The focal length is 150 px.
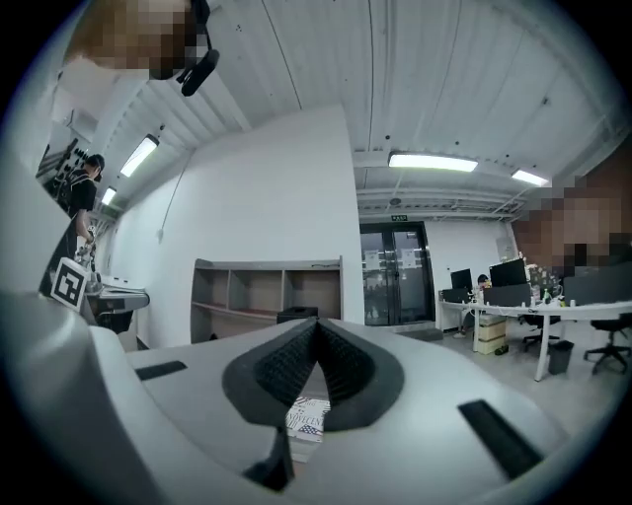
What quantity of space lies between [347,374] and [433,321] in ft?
14.295

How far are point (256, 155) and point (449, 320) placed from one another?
4918 millimetres

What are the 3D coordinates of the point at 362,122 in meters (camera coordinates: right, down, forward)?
(0.521, -1.501, 1.450)

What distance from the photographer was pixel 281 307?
0.618 metres

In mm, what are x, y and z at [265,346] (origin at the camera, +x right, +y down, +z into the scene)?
(-28, 51, 66)

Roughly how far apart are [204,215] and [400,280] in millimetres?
3900

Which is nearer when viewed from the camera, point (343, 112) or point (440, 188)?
point (343, 112)

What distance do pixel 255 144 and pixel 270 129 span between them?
0.236m

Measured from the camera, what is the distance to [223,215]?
100.8 centimetres

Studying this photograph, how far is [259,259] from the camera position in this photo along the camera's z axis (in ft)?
2.770

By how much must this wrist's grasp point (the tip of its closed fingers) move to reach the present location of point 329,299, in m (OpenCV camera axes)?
(0.056, 0.209, 0.614)

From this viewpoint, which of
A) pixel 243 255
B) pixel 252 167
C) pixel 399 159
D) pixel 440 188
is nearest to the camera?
pixel 243 255

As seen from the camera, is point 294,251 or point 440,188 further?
point 440,188

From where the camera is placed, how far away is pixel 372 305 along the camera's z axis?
10.920ft

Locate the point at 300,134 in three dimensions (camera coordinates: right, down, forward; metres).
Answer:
(-0.163, -0.975, 1.104)

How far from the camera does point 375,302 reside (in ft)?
10.939

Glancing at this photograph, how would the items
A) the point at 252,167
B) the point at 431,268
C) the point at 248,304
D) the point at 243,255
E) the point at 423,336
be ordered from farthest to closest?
the point at 431,268, the point at 423,336, the point at 252,167, the point at 243,255, the point at 248,304

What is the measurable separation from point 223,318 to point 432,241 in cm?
446.7

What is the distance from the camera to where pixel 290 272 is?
2.380ft

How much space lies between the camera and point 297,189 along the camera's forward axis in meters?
0.927

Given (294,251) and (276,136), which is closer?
(294,251)

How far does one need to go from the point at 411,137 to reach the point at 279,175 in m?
1.870

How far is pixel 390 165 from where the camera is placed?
1514 millimetres

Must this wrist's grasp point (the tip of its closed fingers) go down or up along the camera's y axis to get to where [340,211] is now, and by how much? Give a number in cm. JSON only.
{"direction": "up", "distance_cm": 25.7}

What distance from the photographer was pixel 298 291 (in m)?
0.759

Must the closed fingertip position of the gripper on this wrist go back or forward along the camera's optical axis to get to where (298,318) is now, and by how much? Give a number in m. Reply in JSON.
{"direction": "forward", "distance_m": 0.417}

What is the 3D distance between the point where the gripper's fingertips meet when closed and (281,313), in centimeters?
50.3
